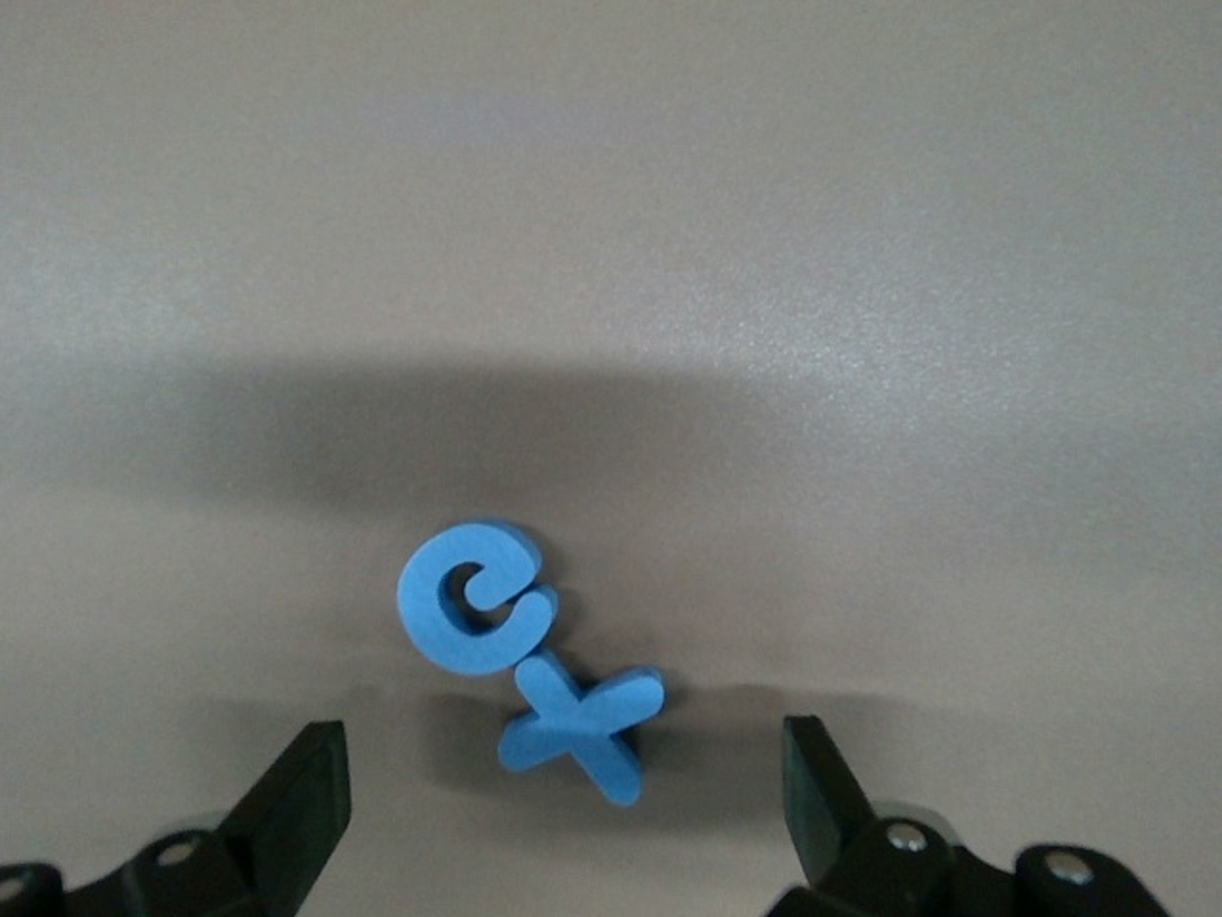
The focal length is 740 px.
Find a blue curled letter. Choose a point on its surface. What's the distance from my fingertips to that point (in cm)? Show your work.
Where the fingertips would meet: at (566, 730), depth: about 16.4 cm
Blue curled letter: at (464, 648), depth: about 15.4 cm
Ahead = object depth - fingertip depth = 15.4 - 16.4 = -1.0 cm
Right of the fingertips: about -2.1 cm
Down from the fingertips: about -2.1 cm
Distance = sqrt(ahead^2 + right^2 + down^2) = sqrt((-1.0)^2 + (-2.1)^2 + (-2.1)^2) = 3.1 cm
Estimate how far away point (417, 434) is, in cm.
15.8
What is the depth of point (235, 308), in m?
0.16
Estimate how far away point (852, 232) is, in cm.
15.0
